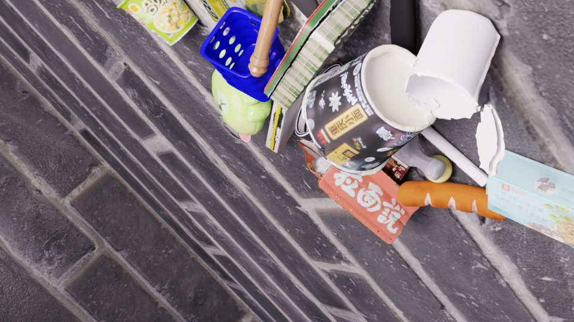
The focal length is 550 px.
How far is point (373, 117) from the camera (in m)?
0.582
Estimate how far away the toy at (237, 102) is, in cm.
93.8
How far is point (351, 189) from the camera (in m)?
0.886
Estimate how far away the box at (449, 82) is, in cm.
56.2
